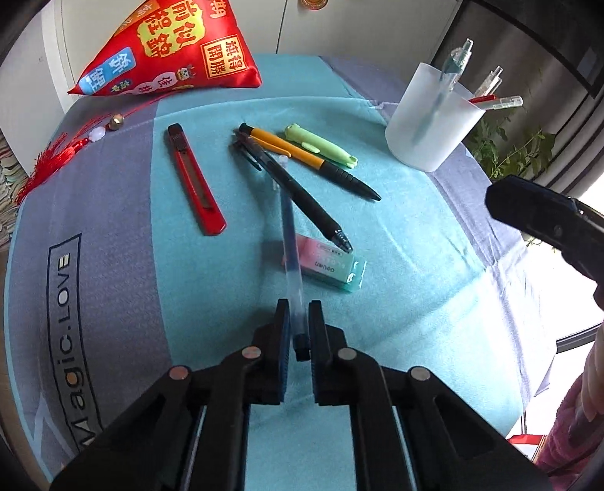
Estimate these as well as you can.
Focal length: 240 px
### So how far away from us is the orange-black pen at <302, 156> in this picture (inches)?
6.9 inches

### Estimate how far from the lens the green highlighter at <321, 147> is. [inches]
7.1 inches

### In three-dimensional space, how far apart are the black pen at <298, 193> and the pink-green eraser at <332, 268> (inches)?
1.9 inches

### Does the red utility knife at <194, 181> appear deeper in the image than the point at <138, 109>? (yes/no)
no

### Depth estimate for the black pen at <298, 193>, please. [inches]
5.3 inches

### Camera-to-pink-green eraser at <332, 268> range (inches)?
5.2 inches

